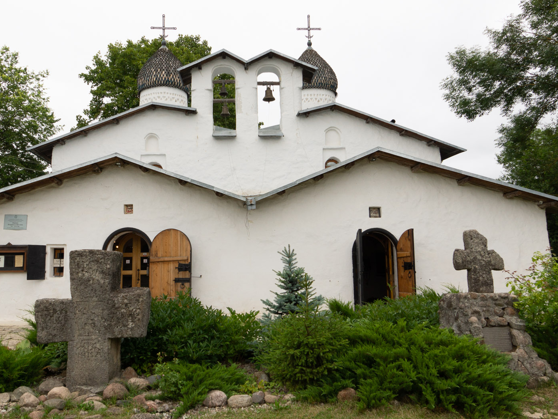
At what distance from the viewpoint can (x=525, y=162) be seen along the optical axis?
24.4 m

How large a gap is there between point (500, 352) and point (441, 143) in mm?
11474

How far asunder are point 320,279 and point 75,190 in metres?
6.36

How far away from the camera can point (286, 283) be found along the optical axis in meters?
8.81

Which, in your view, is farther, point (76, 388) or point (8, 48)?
point (8, 48)

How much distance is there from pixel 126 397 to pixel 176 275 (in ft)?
18.3

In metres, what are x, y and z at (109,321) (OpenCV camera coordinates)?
(-2.00, 1.32, 5.29)

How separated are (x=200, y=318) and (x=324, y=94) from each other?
524 inches

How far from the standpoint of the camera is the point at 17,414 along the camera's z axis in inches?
177

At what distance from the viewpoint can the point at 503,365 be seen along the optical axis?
5094mm

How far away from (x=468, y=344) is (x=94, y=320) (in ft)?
14.0

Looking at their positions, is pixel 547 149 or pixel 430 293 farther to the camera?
pixel 547 149

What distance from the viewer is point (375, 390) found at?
4764 mm

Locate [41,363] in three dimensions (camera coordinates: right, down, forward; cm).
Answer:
(-291, 188, 545)

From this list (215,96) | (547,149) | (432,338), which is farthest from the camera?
(215,96)

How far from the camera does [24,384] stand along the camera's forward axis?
5.19 meters

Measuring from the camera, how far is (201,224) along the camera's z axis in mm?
11144

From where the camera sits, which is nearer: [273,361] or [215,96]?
[273,361]

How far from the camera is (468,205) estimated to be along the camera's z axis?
11454mm

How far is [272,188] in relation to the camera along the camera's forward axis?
49.6ft

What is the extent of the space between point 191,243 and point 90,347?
5.89 m

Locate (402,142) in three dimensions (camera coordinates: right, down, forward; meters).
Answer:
(4.30, -2.34, 16.37)

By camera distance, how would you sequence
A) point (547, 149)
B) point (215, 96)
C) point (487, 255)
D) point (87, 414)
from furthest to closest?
point (215, 96) > point (547, 149) > point (487, 255) > point (87, 414)
